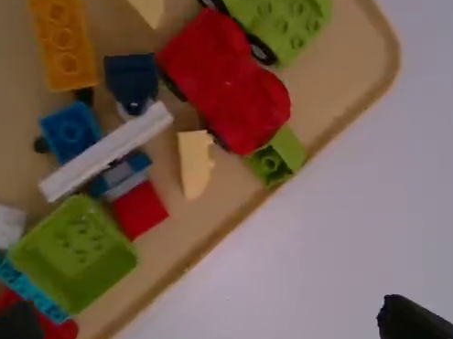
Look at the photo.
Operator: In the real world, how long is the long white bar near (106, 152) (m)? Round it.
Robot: Around 0.10 m, longest side.
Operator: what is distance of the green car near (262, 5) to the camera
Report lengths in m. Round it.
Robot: 0.24 m from the camera.
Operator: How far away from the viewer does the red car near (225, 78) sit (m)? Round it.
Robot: About 0.25 m from the camera.
